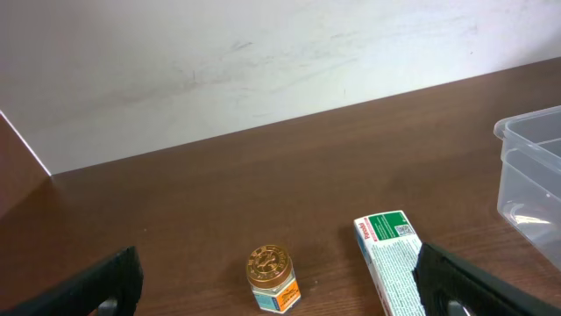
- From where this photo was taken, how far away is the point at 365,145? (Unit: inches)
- 18.6 in
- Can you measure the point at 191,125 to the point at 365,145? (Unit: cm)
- 37.9 cm
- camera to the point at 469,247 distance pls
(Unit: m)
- 0.271 m
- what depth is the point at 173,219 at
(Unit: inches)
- 16.3 in
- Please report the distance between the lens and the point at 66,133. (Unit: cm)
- 62.8 cm
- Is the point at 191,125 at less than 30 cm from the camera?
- No
